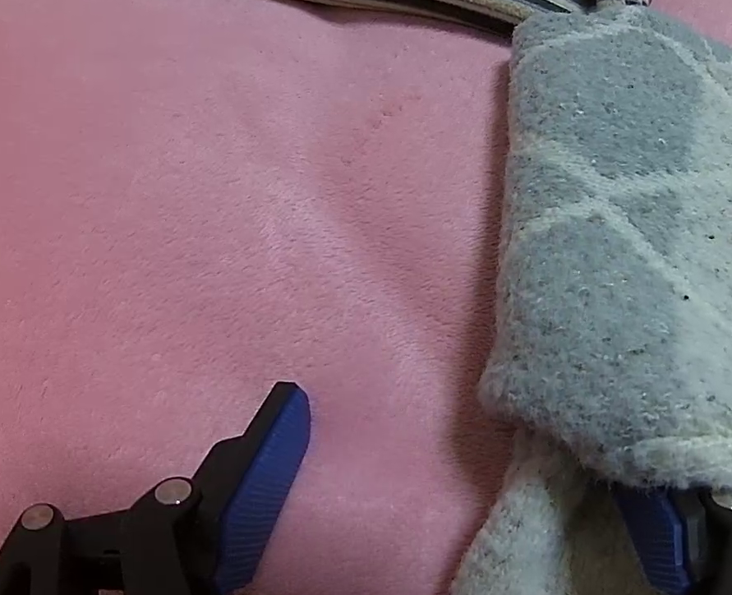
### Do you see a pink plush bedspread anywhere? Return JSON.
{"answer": true}

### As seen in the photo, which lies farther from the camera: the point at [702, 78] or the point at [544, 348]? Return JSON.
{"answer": "point at [702, 78]"}

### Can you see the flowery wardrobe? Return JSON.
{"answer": false}

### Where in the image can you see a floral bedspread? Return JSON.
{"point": null}

